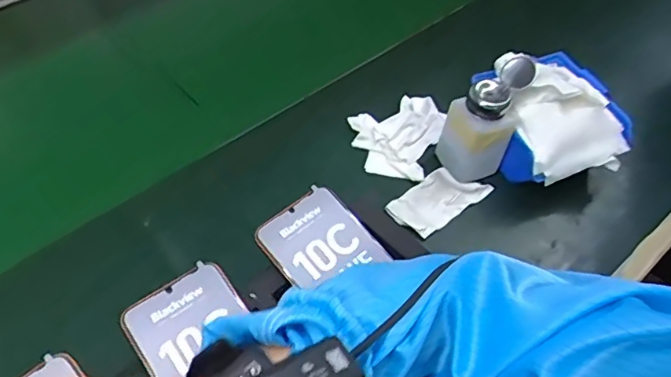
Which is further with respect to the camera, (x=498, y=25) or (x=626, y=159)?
(x=498, y=25)

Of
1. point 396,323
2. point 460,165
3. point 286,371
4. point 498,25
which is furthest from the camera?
point 498,25

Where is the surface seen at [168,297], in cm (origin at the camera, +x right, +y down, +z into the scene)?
(-12.0, 7.8, 40.7)

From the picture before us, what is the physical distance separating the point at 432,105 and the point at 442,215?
0.421 feet

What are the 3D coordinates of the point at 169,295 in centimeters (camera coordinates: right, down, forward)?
(-12.0, 7.7, 40.8)

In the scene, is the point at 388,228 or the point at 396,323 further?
the point at 388,228

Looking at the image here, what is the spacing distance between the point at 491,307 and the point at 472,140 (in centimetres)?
24.8

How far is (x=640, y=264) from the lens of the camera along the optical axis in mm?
533

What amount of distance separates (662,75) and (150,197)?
63.6 cm

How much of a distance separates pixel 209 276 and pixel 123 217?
16.9 centimetres

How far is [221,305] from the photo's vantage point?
41.2cm

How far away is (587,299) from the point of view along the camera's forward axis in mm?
315

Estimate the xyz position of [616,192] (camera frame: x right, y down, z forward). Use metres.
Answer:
(0.298, 0.005, 0.600)

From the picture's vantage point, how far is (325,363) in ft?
0.952

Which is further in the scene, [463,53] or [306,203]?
[463,53]

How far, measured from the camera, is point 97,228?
0.530 m

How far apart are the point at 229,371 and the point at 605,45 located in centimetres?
71.1

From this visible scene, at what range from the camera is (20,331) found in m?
0.461

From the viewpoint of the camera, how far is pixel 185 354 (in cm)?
39.3

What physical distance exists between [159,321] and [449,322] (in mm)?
201

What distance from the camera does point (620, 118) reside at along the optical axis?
1.808 feet

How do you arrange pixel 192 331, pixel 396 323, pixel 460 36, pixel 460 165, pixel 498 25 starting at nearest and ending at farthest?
pixel 396 323 < pixel 192 331 < pixel 460 165 < pixel 498 25 < pixel 460 36

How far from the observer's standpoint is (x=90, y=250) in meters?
0.518
